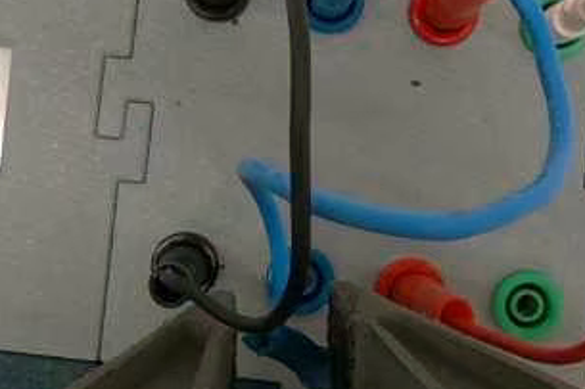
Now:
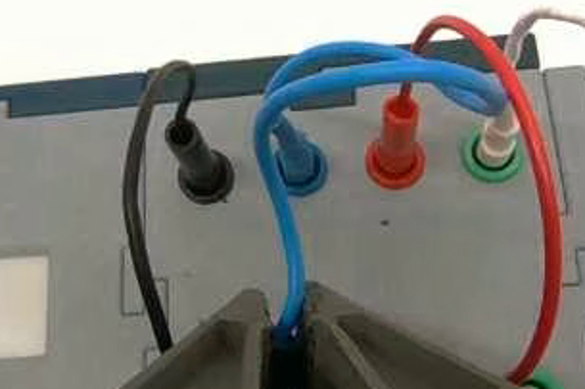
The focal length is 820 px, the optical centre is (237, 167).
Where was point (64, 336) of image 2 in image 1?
[24, 150]
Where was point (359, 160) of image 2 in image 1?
[402, 1]
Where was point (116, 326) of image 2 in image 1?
[86, 149]
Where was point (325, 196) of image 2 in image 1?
[353, 38]
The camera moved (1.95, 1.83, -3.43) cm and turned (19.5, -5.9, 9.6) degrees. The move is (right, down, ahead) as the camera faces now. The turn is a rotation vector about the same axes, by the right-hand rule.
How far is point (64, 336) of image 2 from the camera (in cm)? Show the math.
Same point in image 1: (24, 150)
Lens distortion: small
Corrected for the turn = (24, 150) rotated by (-19.5, 5.9, -9.6) degrees = (127, 466)
Disparity in y = 466 - 336 = 130 px
Pixels from centre = 466 - 167 = 299 px
Depth = (focal length × move down - pixels from centre × move ahead) / disparity = (820 × 1.83 - 299 × (-3.43)) / 130 = (1500.6 - (-1025.57)) / 130 = 2526.17 / 130 = 19.4 cm
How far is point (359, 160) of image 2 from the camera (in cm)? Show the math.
Same point in image 1: (402, 1)
Lens distortion: small
Corrected for the turn = (402, 1) rotated by (-19.5, 5.9, -9.6) degrees = (482, 249)
Disparity in x = 482 - 359 = 123 px
Pixels from centre = 482 - 237 = 245 px
Depth = (focal length × move right - pixels from centre × move ahead) / disparity = (820 × 1.95 - 245 × (-3.43)) / 123 = (1599 - (-840.35)) / 123 = 2439.35 / 123 = 19.8 cm
